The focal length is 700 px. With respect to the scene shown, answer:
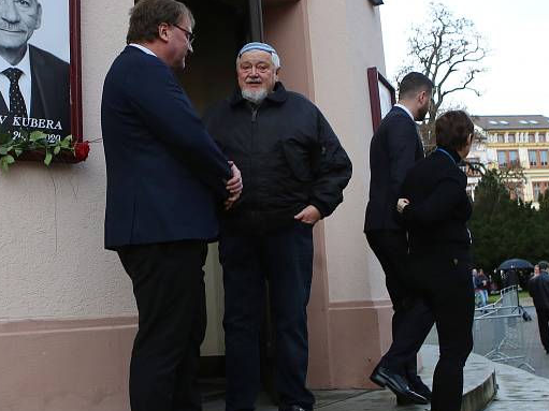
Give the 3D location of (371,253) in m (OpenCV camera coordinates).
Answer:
(0.83, 0.41, 5.98)

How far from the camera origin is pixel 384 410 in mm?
4233

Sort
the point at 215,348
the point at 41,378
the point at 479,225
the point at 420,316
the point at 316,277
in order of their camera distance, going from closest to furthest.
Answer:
the point at 41,378
the point at 420,316
the point at 316,277
the point at 215,348
the point at 479,225

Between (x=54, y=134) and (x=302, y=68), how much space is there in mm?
2722

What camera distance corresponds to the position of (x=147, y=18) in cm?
313

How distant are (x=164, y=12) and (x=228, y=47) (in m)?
3.44

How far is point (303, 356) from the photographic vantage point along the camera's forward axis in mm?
3614

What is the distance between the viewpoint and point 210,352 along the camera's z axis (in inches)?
266

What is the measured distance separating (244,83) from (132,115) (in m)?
0.96

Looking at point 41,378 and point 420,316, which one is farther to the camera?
point 420,316

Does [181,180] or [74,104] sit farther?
[74,104]

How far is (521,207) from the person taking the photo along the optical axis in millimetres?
44281

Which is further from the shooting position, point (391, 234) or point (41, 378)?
point (391, 234)

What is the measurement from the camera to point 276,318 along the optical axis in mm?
3677

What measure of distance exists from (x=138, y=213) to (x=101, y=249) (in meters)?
1.00

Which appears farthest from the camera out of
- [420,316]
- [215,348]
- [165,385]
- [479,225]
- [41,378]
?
[479,225]

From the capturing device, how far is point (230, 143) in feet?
12.2

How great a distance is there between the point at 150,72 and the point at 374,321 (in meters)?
3.19

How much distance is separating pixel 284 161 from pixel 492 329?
26.3ft

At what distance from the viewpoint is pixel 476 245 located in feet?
139

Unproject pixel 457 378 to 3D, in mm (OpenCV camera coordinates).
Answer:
(913, 865, 3458)

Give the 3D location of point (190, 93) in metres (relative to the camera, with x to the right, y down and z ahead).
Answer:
(-0.79, -1.06, 6.69)

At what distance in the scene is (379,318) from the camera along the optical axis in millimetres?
5512
